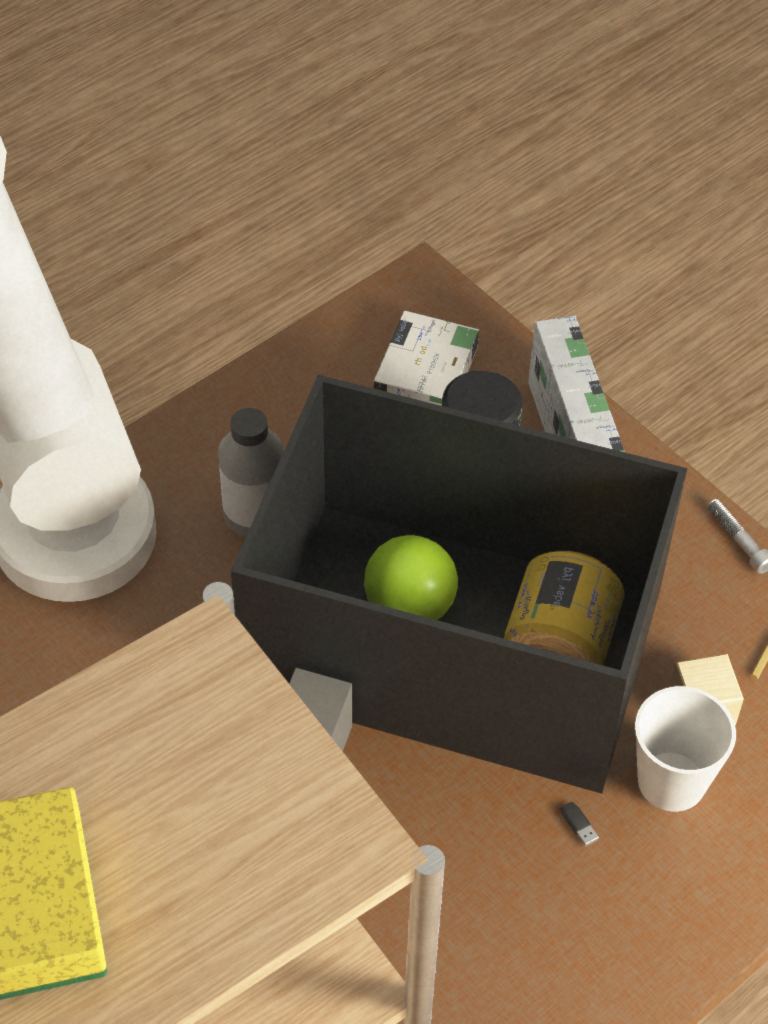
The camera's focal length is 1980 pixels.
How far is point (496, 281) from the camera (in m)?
3.037
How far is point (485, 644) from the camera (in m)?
1.433
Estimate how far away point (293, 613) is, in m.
1.481
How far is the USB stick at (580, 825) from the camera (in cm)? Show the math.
Actual size ≈ 3.5 cm
Endpoints: (566, 805), (592, 842)
Size in pixels = √((592 - 566)² + (842 - 805)²) = 45 px
Distance from the camera = focal length · actual size / size in pixels = 1980 · 3.5 / 45 = 154.0 cm
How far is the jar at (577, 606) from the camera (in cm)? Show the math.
Actual size ≈ 8.1 cm
Endpoints: (520, 589), (617, 618)
Size in pixels = √((617 - 520)² + (618 - 589)²) = 101 px
Distance from the camera = focal length · actual size / size in pixels = 1980 · 8.1 / 101 = 158.8 cm
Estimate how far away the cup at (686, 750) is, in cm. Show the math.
Actual size ≈ 9.5 cm
Endpoints: (683, 686), (689, 807)
Size in pixels = √((689 - 683)² + (807 - 686)²) = 121 px
Distance from the camera = focal length · actual size / size in pixels = 1980 · 9.5 / 121 = 155.5 cm
